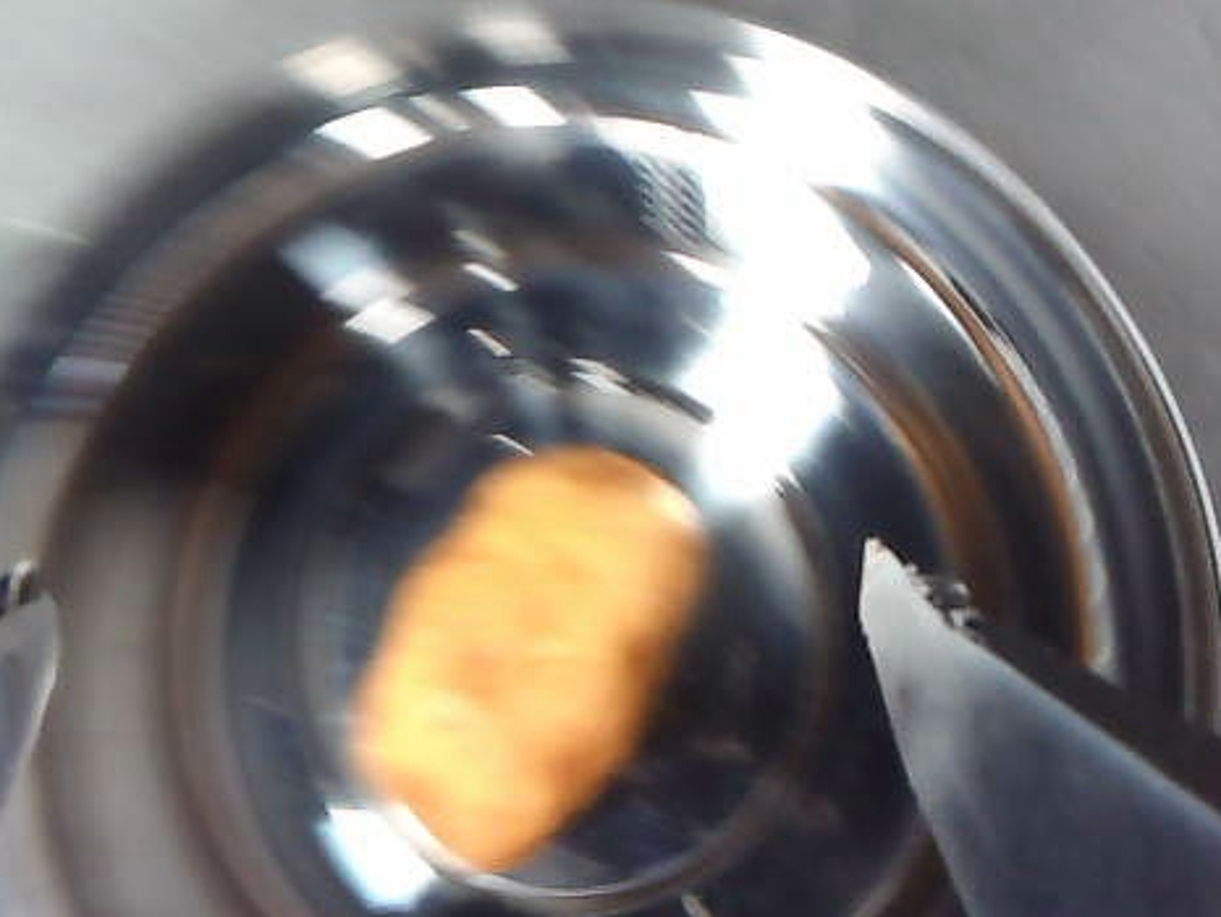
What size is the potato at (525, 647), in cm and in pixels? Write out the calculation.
Real size ≈ 9.1 cm
Endpoints: (432, 846), (616, 455)
Size in the image = √((616 - 432)² + (846 - 455)²) = 432 px
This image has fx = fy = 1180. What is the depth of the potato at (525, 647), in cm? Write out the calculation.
Depth = focal length · real size / size in the image = 1180 · 9.1 / 432 = 24.9 cm
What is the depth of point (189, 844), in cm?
26.5
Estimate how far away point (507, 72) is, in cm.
23.6
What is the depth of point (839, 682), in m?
0.28
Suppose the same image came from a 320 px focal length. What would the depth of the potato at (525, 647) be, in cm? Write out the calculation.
Depth = focal length · real size / size in the image = 320 · 9.1 / 432 = 6.7 cm
